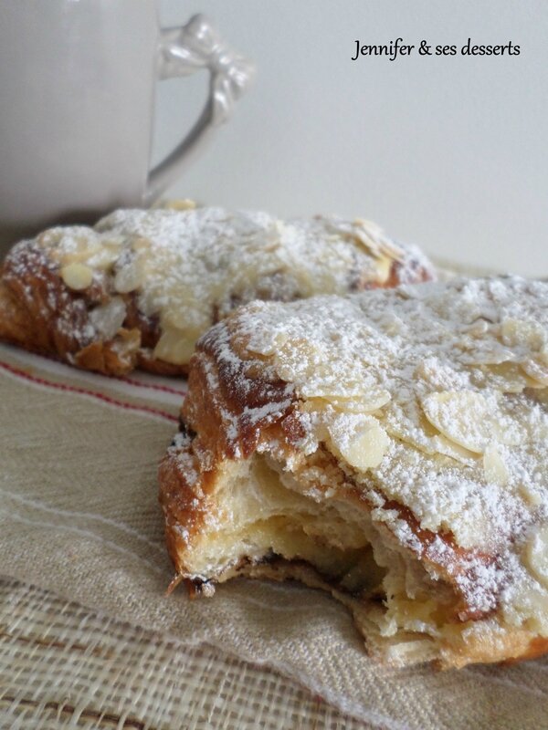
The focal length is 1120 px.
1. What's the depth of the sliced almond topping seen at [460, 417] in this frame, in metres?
0.27m
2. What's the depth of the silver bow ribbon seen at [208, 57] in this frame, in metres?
0.40m
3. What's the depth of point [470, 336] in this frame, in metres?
0.30m
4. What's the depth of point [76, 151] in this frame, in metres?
0.37m
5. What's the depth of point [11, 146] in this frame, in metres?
0.36m
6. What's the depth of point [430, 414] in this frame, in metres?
0.27m
